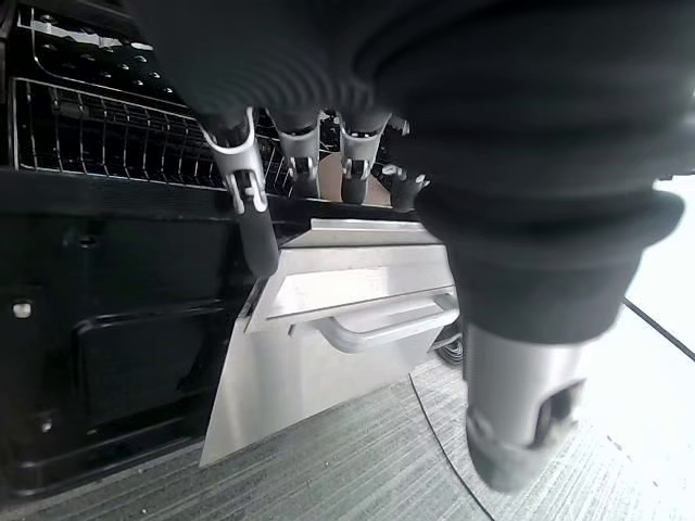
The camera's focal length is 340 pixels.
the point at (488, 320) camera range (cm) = 6.7
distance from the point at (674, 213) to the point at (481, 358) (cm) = 4.2
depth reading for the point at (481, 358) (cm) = 7.3
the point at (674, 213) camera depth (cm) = 5.5
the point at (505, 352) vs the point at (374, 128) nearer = point at (505, 352)
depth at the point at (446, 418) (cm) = 86.4
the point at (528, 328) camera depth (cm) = 6.4
